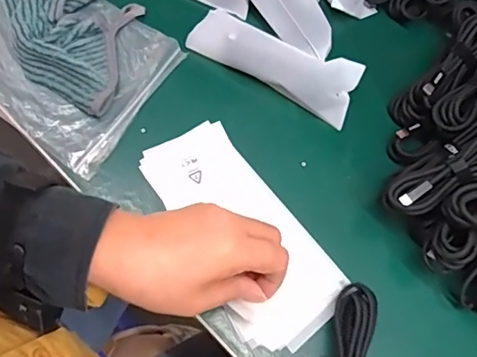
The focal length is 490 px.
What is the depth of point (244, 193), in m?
0.385
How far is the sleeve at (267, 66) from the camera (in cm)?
44.9
